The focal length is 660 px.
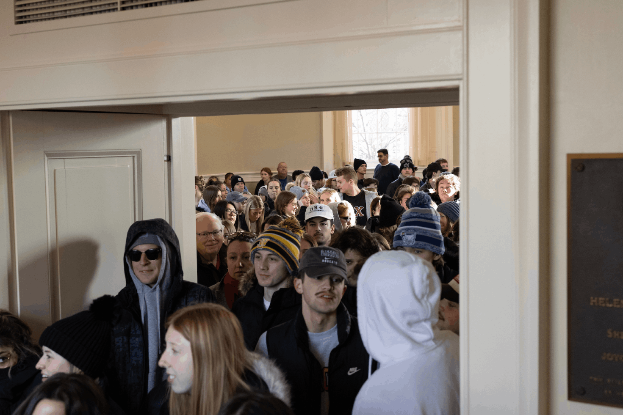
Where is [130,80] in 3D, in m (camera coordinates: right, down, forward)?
(-0.74, -0.52, 2.64)

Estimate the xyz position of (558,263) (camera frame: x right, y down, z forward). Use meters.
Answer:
(0.75, 0.17, 2.02)

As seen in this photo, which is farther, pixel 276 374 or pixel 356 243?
pixel 356 243

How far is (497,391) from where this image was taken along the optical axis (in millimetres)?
2075

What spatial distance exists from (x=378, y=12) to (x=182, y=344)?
1.31 metres

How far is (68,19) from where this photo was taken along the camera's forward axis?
9.22 ft

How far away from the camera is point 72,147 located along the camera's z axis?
3465mm

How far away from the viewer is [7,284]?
3211 mm

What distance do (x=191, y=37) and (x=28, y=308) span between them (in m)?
1.71

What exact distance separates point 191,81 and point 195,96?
6cm

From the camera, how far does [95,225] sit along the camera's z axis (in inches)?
143

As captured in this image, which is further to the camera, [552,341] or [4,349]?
[4,349]

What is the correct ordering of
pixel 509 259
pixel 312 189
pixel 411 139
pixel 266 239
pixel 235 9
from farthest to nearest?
pixel 411 139, pixel 312 189, pixel 266 239, pixel 235 9, pixel 509 259

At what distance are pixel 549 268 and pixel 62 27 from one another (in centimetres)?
222

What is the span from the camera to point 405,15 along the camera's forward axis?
218 cm

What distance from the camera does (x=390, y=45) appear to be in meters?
2.19

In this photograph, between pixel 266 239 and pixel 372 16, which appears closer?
pixel 372 16

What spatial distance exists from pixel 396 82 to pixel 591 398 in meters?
1.15

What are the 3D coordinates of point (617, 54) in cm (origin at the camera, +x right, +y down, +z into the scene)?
(89, -44, 193)

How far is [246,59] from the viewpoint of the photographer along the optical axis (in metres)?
2.42

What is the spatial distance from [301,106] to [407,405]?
1623mm

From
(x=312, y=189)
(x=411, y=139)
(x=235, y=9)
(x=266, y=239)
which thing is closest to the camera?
(x=235, y=9)

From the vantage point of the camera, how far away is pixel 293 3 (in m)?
2.37
